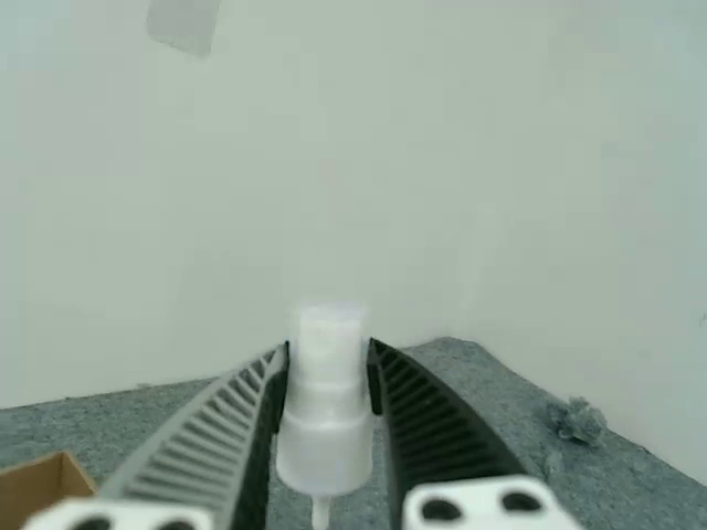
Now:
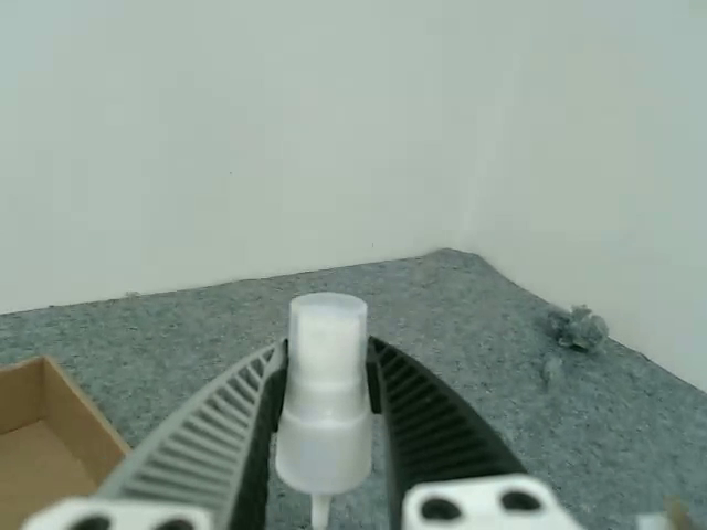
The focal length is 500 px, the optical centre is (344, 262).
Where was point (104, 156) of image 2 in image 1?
[128, 257]
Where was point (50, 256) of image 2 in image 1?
[70, 350]
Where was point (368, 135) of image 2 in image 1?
[370, 233]
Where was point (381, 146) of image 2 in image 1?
[382, 243]
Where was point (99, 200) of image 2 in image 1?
[121, 297]
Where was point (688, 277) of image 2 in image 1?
[680, 370]
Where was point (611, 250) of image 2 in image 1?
[605, 342]
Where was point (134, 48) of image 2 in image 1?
[162, 165]
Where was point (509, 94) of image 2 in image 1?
[500, 195]
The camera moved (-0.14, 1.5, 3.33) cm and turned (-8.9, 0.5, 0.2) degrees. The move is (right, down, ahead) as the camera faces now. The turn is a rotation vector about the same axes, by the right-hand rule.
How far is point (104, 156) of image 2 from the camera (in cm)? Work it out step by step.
Match in image 1: (128, 257)
Lens distortion: small
Corrected for the turn = (128, 257) rotated by (8.9, -0.5, -0.2) degrees = (120, 179)
Shift in y = 179 - 156 = 23 px
Pixels from centre = 179 - 262 = -83 px
Depth = (focal length * move down - pixels from centre * move ahead) / shift = (500 * 1.5 - (-83) * 3.33) / 23 = (750 - (-276.39)) / 23 = 1026.39 / 23 = 44.6 cm
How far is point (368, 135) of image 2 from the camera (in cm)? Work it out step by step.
Match in image 1: (370, 233)
Lens distortion: small
Corrected for the turn = (370, 233) rotated by (8.9, -0.5, -0.2) degrees = (366, 154)
Shift in y = 154 - 135 = 19 px
Pixels from centre = 154 - 262 = -108 px
Depth = (focal length * move down - pixels from centre * move ahead) / shift = (500 * 1.5 - (-108) * 3.33) / 19 = (750 - (-359.64)) / 19 = 1109.64 / 19 = 58.4 cm
